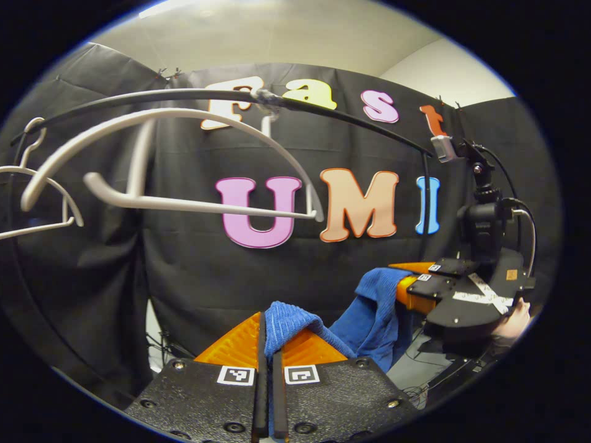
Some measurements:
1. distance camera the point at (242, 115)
68.9 centimeters
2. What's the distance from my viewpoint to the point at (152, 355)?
56.7 centimeters
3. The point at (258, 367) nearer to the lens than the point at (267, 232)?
yes
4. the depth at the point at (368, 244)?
70.8 centimeters
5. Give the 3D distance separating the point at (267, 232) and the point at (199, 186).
32.7 centimeters
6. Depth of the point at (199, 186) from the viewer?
66.8 centimeters
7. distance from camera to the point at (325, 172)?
66.4 centimeters
